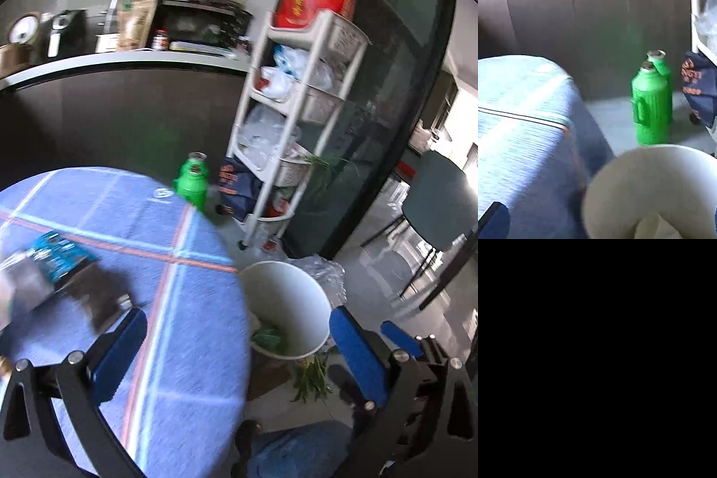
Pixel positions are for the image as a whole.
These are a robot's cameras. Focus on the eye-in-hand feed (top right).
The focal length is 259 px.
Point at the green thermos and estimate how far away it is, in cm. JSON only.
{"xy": [651, 104], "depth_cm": 91.8}
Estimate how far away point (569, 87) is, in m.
0.337
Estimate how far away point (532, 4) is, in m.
1.009
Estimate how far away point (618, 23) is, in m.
1.078
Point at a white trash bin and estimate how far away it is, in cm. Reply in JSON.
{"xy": [663, 188], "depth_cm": 39.7}
